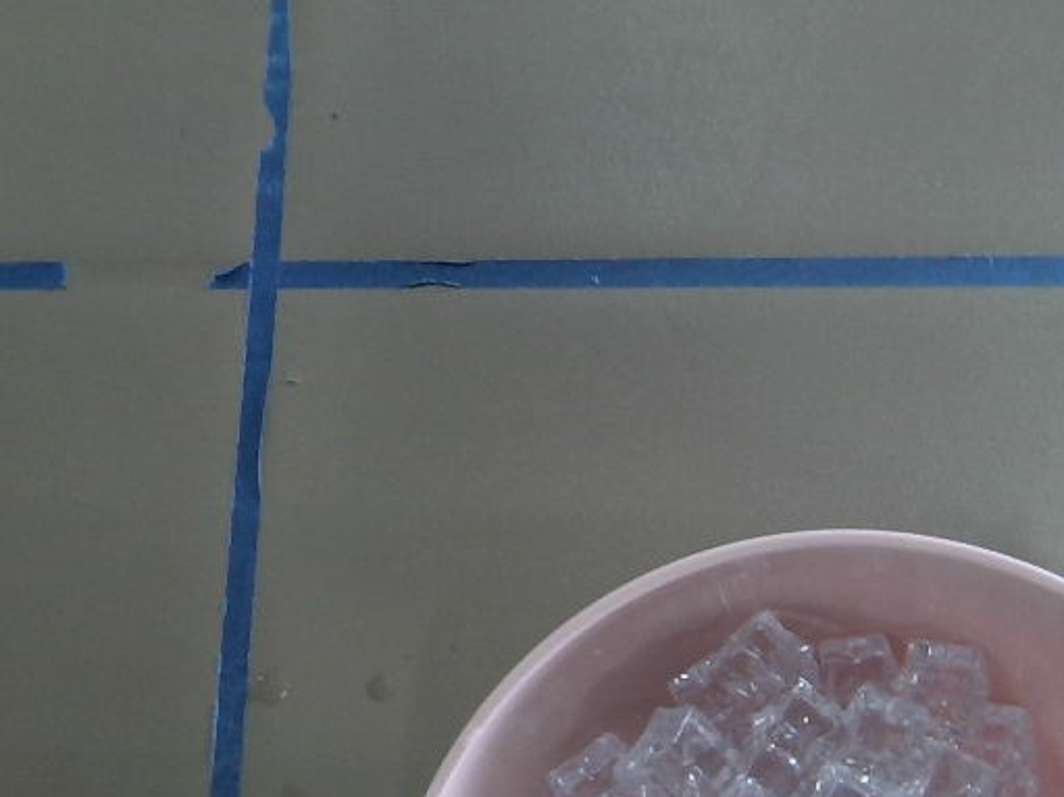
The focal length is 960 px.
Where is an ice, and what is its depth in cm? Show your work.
Position in the image: (581, 783)
Opposite edges: (556, 770), (609, 793)
Size in pixels = sqrt((609 - 556)**2 + (793 - 770)**2) = 58 px
Actual size ~ 1.6 cm
Depth = focal length * actual size / size in pixels = 960 * 1.6 / 58 = 26.5 cm
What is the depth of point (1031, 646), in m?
0.231
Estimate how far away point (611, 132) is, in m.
0.332
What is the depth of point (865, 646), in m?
0.262
